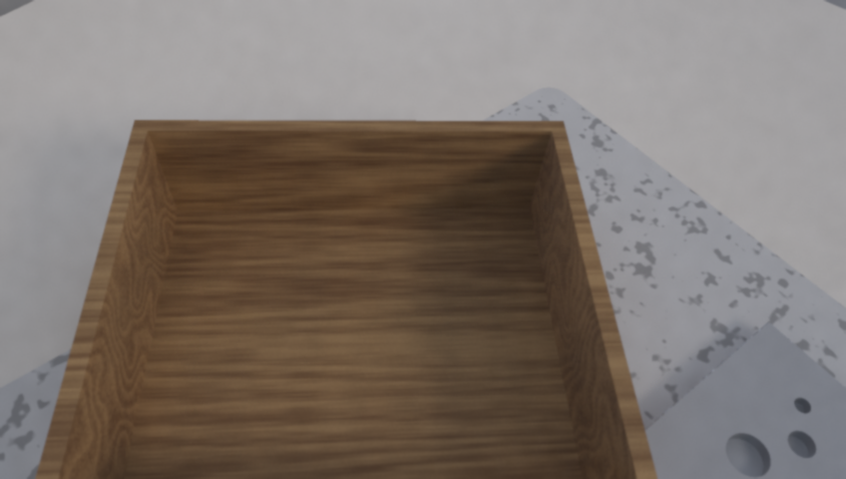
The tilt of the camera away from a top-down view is 36°.
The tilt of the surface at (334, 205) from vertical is 3°.
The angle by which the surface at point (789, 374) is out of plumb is 90°.
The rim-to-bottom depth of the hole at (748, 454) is 0.6 cm.
